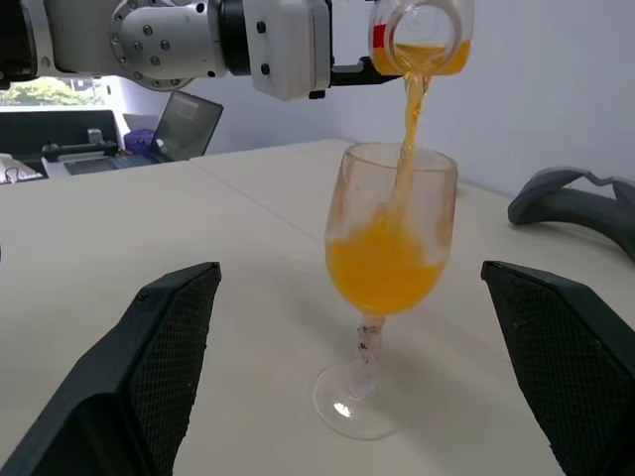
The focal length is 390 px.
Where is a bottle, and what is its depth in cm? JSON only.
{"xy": [422, 37], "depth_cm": 19.9}
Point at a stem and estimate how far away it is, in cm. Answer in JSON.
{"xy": [369, 332], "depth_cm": 23.3}
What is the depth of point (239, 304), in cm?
35.5
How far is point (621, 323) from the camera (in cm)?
6.7
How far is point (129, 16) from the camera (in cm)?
24.0
